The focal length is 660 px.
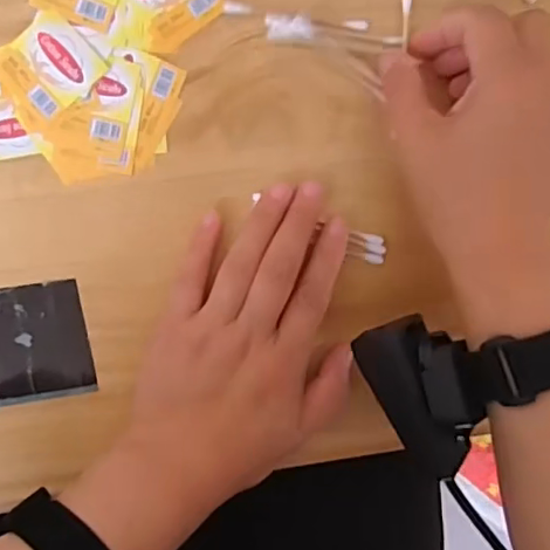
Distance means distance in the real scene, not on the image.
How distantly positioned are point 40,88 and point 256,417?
0.190m

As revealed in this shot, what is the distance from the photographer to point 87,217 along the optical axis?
0.324 m

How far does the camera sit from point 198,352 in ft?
1.031

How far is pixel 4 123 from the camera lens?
31.4cm

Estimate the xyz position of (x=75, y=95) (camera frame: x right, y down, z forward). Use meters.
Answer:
(-0.097, -0.087, 0.314)

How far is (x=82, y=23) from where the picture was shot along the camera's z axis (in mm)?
311

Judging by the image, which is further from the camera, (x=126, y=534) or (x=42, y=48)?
(x=42, y=48)

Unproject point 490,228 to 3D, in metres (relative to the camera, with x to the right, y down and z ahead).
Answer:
(0.092, -0.020, 0.289)

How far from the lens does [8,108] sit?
1.027 feet

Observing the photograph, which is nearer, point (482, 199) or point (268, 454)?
point (482, 199)

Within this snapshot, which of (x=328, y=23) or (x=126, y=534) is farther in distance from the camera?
(x=328, y=23)

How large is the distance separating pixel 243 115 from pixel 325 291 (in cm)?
9.8

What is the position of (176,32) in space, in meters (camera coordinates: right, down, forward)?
(-0.049, -0.119, 0.319)

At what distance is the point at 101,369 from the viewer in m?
0.335

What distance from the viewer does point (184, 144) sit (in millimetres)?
327

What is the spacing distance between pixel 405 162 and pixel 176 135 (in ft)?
0.368

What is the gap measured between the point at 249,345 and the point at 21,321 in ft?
0.388

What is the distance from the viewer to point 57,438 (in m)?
0.333

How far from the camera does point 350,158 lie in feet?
1.114

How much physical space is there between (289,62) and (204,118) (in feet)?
0.165

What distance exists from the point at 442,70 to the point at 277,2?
8.9 centimetres
